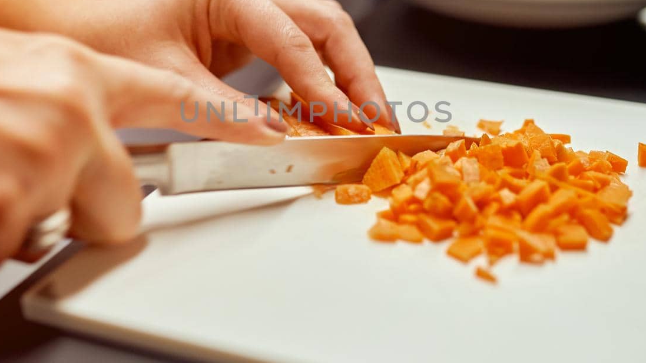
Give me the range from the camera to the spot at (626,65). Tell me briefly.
About 65.4 cm.

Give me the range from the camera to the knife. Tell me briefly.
About 46.4 cm.

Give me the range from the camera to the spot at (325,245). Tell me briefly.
About 44.1 cm.

